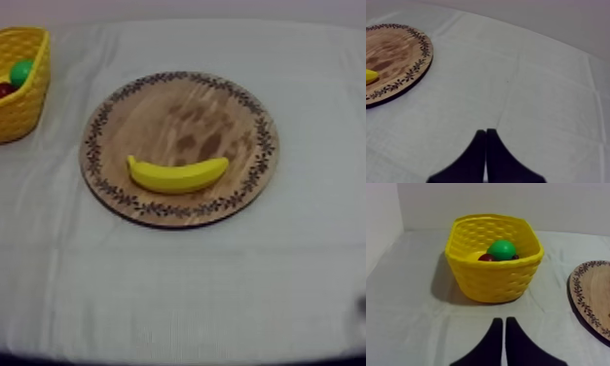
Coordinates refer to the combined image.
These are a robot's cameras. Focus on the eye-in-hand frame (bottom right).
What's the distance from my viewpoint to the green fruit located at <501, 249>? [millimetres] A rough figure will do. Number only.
439

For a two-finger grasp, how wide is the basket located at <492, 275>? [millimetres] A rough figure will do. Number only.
166

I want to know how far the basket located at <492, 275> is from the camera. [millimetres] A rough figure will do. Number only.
312

